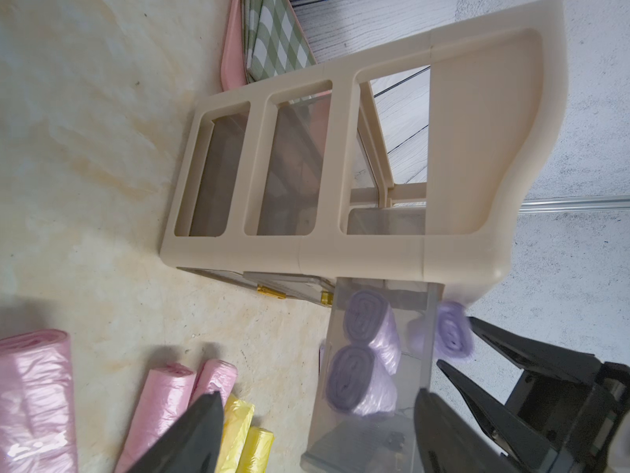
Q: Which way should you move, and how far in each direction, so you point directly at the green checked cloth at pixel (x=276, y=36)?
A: Left 1.8 inches, then up 6.6 inches.
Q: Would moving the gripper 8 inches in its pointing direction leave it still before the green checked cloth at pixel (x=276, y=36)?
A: Yep.
